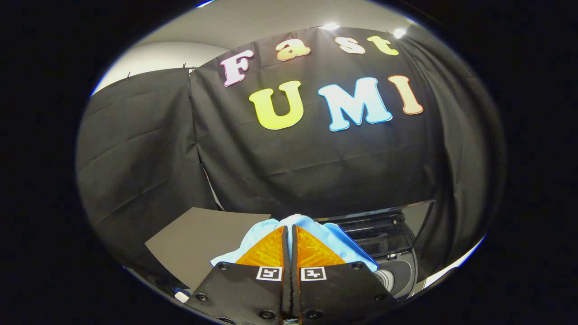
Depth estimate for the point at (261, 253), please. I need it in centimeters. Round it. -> 9
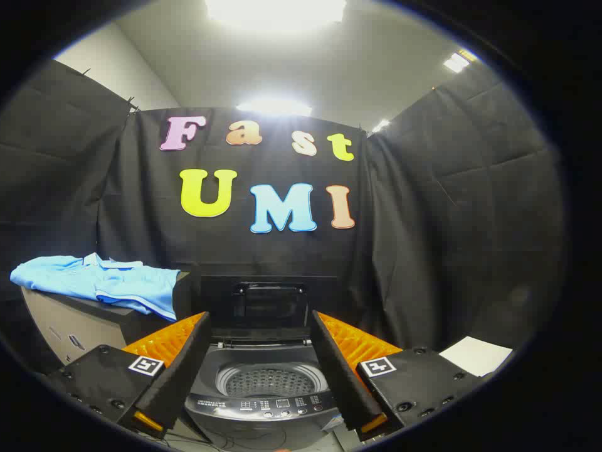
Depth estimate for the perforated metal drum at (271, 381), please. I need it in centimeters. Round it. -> 42
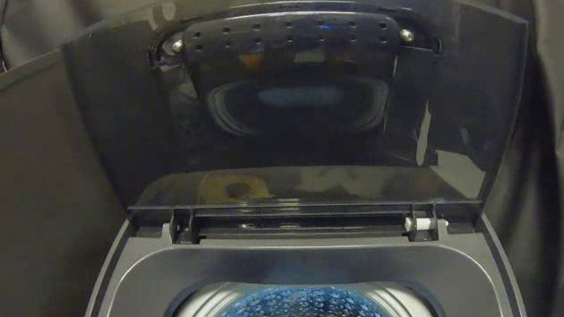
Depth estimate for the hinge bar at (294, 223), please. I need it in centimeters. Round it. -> 28
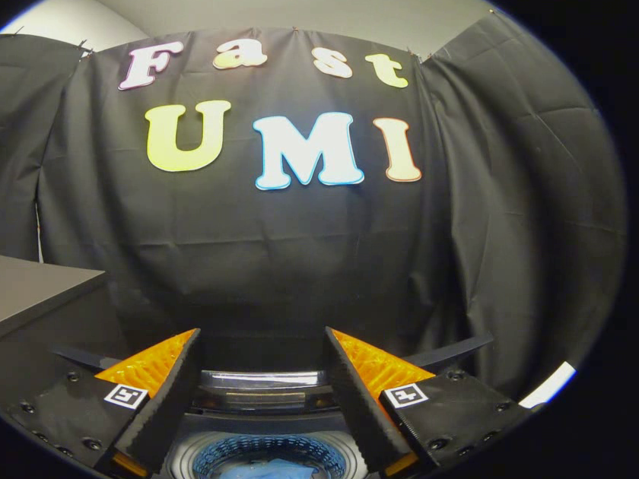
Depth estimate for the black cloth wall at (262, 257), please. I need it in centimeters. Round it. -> 79
